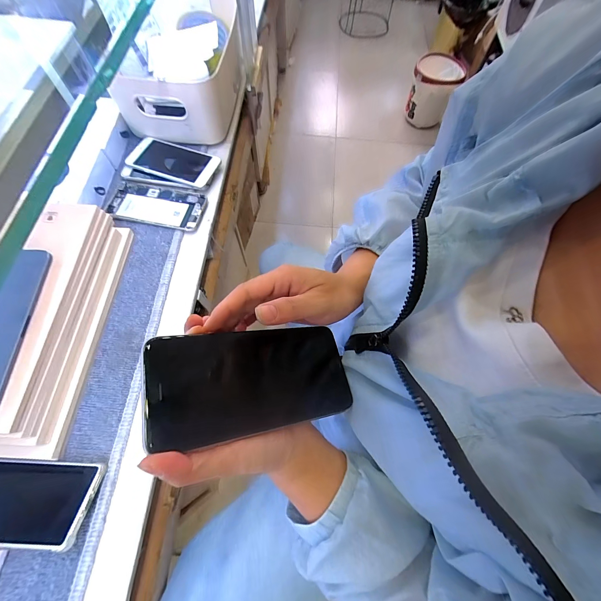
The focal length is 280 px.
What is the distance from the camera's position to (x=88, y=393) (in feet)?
1.183

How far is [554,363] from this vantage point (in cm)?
13.8

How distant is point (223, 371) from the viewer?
21.4 cm

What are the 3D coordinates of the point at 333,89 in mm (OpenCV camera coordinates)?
(232, -1465, 1967)

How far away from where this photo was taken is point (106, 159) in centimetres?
48.1

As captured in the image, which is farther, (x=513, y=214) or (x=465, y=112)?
(x=465, y=112)

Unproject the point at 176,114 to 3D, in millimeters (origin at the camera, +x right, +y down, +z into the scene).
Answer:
(-216, -326, 496)

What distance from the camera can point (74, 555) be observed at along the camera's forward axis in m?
0.297

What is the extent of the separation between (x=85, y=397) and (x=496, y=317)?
1.469ft

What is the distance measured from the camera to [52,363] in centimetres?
33.9

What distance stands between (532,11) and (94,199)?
164.6cm

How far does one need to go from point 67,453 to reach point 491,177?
0.495 m

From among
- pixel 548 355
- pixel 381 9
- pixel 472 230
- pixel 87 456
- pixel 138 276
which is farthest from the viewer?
pixel 381 9

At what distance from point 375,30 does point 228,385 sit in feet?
8.408

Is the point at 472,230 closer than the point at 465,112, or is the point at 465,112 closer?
the point at 472,230

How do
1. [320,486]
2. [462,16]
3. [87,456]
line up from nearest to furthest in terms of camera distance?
[320,486]
[87,456]
[462,16]

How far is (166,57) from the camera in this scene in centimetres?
54.0

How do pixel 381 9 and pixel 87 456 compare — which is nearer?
pixel 87 456

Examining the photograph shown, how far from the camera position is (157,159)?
555 mm

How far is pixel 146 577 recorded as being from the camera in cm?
34.6

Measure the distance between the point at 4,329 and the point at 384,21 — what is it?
265.4 cm

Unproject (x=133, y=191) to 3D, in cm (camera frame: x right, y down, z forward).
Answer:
(-28.8, -18.8, 48.8)

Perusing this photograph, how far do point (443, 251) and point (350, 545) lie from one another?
20.7 cm
